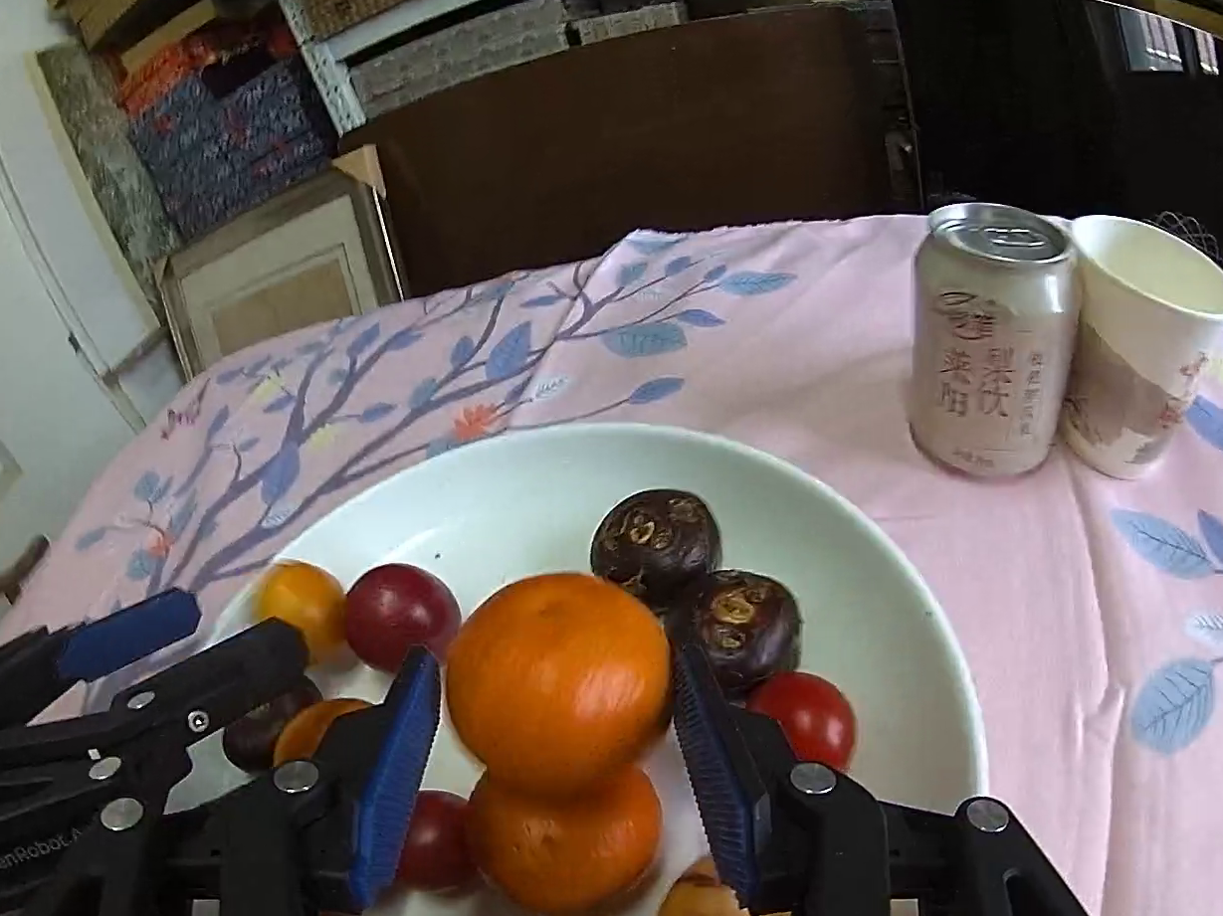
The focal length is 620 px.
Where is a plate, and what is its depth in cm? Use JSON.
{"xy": [507, 507], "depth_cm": 23.7}
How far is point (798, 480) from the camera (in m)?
0.180
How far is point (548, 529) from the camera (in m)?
0.229
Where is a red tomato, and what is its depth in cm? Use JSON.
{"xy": [811, 709], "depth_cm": 13.0}
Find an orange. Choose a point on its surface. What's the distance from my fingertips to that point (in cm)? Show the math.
Where the fingertips would meet: at (564, 675), depth ≈ 12.9 cm
Orange: at (556, 687), depth ≈ 10.1 cm
Ahead = object depth - fingertip depth = 10.1 - 12.9 = -2.8 cm
Right of the fingertips ≈ -0.1 cm
Down from the fingertips ≈ -0.6 cm
Distance = √(ahead² + right² + down²) = √((-2.8)² + (-0.1)² + (-0.6)²) = 2.9 cm
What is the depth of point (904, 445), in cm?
22.0
